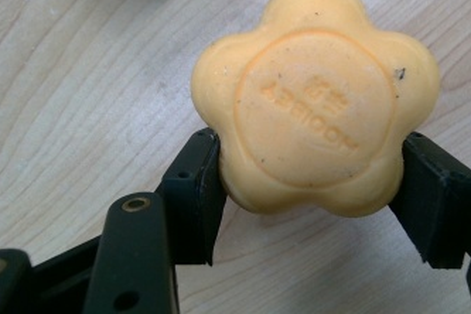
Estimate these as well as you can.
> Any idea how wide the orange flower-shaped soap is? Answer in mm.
56
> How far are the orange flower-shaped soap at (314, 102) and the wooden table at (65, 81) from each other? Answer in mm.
117
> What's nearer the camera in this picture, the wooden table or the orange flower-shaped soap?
orange flower-shaped soap
